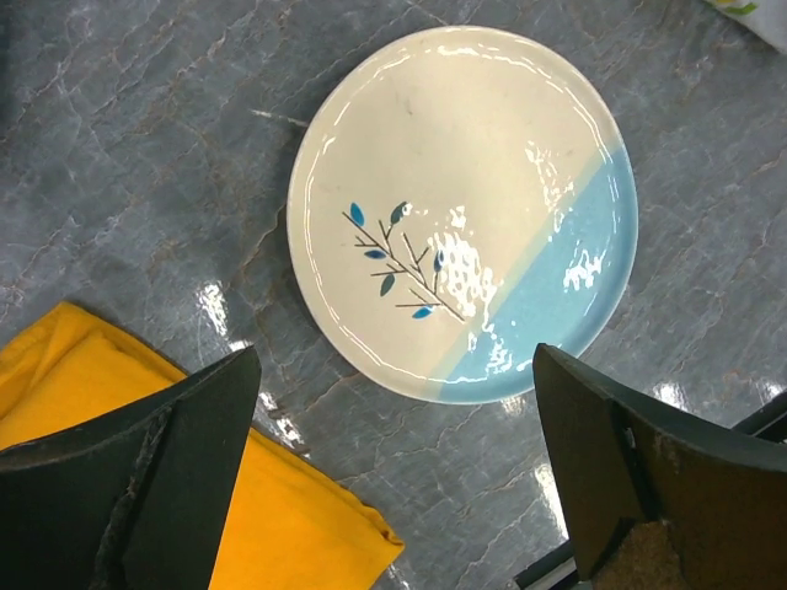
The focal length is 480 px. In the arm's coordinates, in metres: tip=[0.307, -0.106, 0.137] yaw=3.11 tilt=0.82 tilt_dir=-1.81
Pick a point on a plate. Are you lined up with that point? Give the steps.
Plate: at (462, 202)
Spot straight below the gripper: (352, 313)
Offset right in the image: about 0.063 m
Offset up in the image: about 0.061 m
Image right, in the arm's axes = (cos(yaw), sin(yaw)) = (cos(3.11), sin(3.11)) = (-1.000, 0.032)
Image up, in the arm's axes = (-sin(yaw), cos(yaw)) = (-0.032, -1.000)
Move = offset right * image right + offset up * image up = 0.063 * (-1.000, 0.032) + 0.061 * (-0.032, -1.000) = (-0.065, -0.059) m
Goal = tip + move = (0.307, -0.106) + (-0.065, -0.059) = (0.242, -0.165) m
Length of the move = sqrt((-0.065)^2 + (-0.059)^2) = 0.088 m
Lined up (within 0.02 m)? 0.088 >= 0.02, so no
